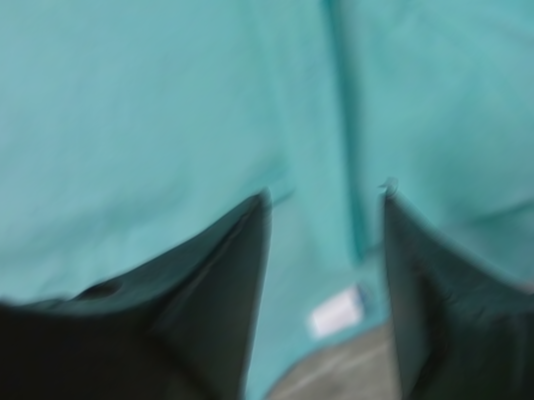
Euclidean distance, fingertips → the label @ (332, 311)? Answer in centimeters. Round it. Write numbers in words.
Ten centimetres

